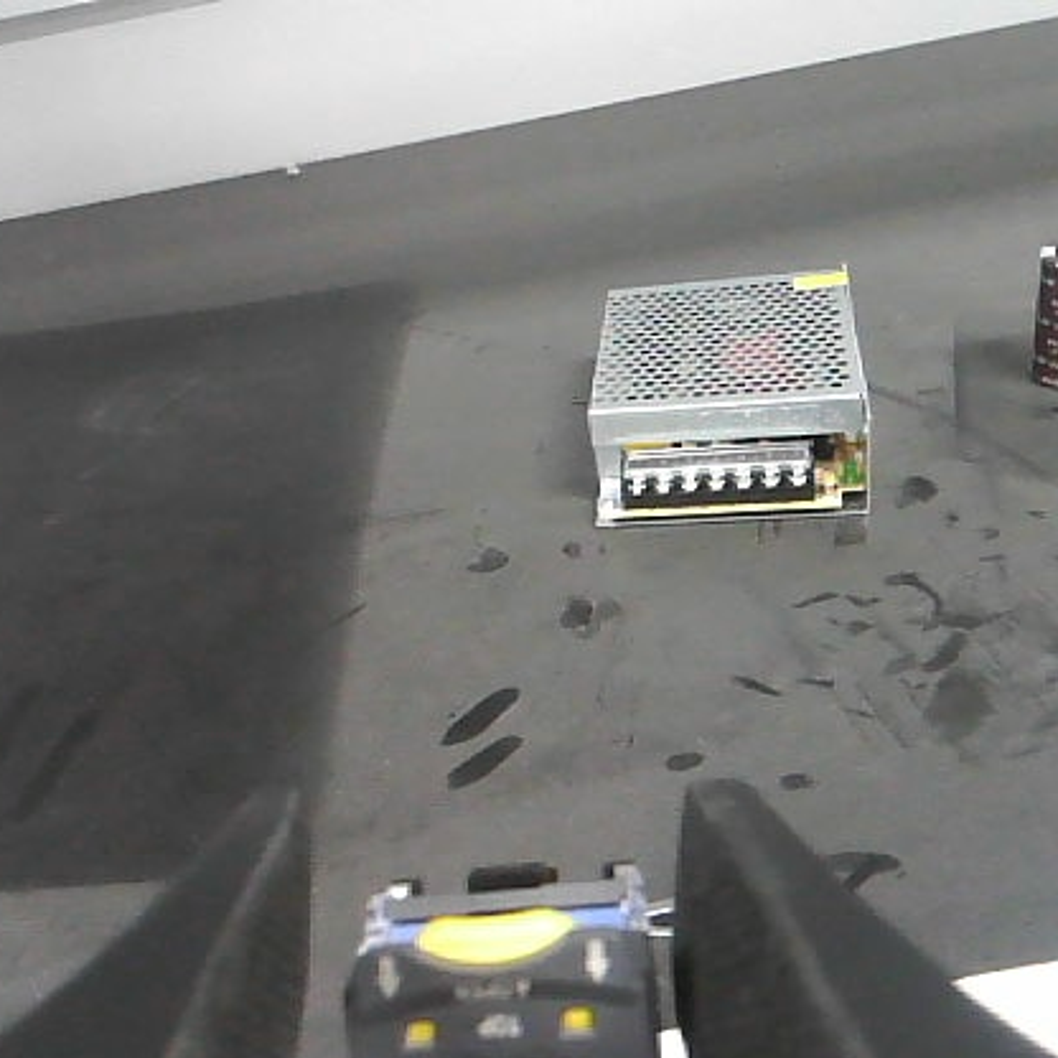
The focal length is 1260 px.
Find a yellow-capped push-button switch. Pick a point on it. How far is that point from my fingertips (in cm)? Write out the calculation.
Where the fingertips would meet: at (498, 872), depth ≈ 12.0 cm
Yellow-capped push-button switch: at (499, 939), depth ≈ 11.0 cm
Ahead = object depth − fingertip depth = 11.0 − 12.0 = -1.0 cm
Right of the fingertips ≈ 0.0 cm
Down from the fingertips ≈ 0.3 cm
Total distance = √(ahead² + right² + down²) = √((-1.0)² + 0.0² + 0.3²) = 1.0 cm
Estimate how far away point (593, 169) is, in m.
0.79
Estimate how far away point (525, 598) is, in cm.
43.9
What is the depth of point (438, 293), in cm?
67.1
